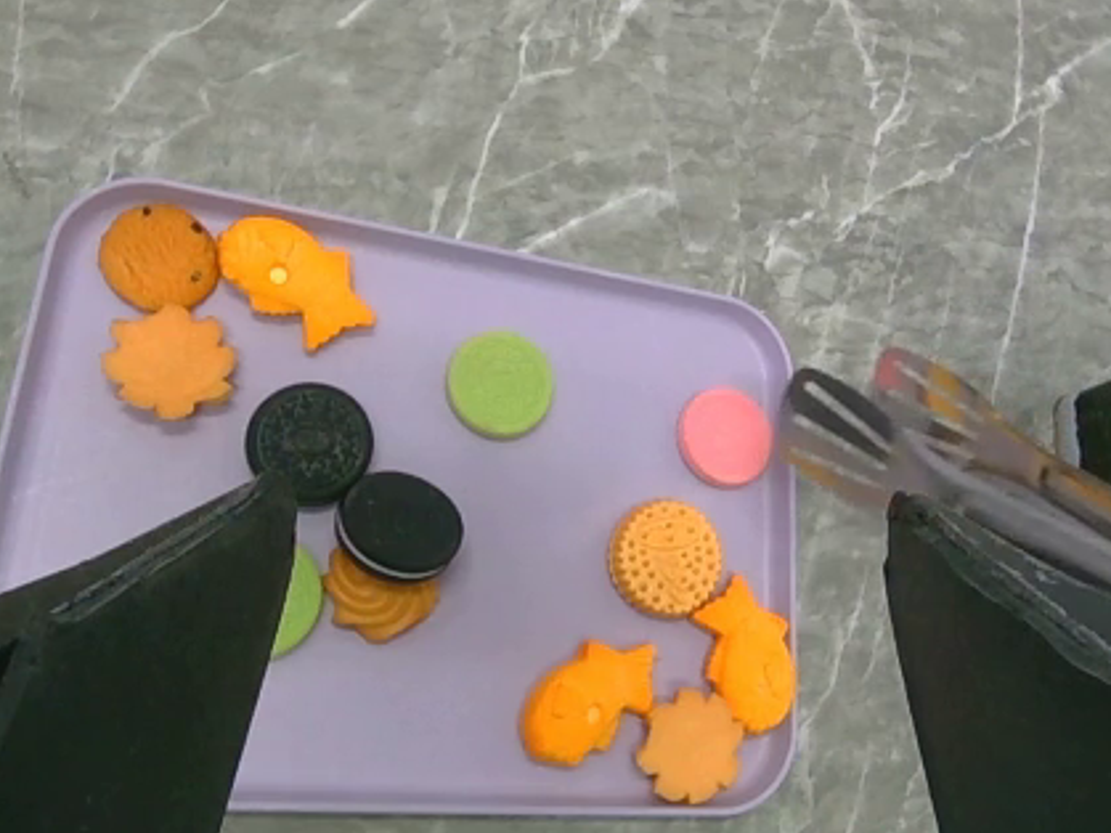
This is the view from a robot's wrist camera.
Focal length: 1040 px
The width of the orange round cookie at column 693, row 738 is 3.9 cm.
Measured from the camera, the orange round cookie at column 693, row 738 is 40.5 cm away.
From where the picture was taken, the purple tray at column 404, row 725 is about 37.7 cm away.
